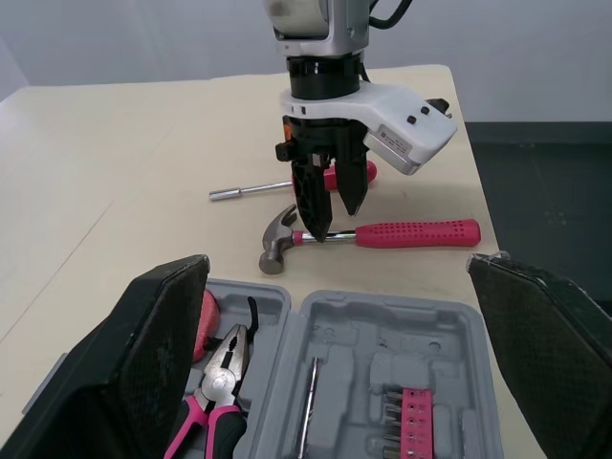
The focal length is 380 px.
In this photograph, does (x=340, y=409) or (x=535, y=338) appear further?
(x=340, y=409)

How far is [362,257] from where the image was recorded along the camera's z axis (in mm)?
308

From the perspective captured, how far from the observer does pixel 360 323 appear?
0.254 meters

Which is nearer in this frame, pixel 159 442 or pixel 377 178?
pixel 159 442

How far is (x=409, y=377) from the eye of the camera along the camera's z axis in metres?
0.217

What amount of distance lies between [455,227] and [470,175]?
9.1cm

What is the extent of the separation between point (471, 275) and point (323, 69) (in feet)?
0.563

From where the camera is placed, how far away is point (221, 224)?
360 mm

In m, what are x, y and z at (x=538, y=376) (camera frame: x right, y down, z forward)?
(0.044, 0.028, 0.072)

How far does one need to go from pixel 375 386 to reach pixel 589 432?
16.7 cm

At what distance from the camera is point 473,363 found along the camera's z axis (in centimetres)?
22.0

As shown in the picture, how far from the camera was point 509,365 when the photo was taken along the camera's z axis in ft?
0.272

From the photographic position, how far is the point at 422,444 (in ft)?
0.628

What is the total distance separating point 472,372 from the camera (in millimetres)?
218

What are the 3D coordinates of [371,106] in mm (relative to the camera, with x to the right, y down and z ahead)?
(37, -72, 218)

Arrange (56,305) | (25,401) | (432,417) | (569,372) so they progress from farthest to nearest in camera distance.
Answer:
(56,305)
(25,401)
(432,417)
(569,372)

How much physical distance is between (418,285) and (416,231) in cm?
4.7

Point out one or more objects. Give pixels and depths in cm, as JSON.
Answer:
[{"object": "pink bit strip", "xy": [410, 426], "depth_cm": 19.8}, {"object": "pink-handled driver", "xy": [240, 190], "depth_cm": 38.5}]
